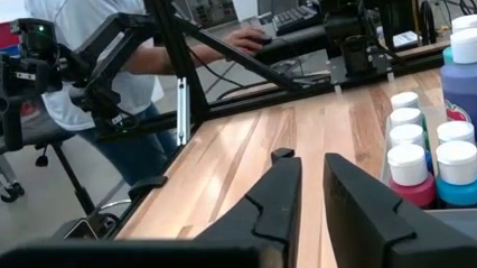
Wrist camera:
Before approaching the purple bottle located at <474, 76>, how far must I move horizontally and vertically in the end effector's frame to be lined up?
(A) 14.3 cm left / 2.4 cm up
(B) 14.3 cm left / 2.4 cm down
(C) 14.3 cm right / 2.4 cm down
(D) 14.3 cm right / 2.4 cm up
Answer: (C)
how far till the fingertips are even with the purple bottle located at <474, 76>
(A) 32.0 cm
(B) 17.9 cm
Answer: (B)
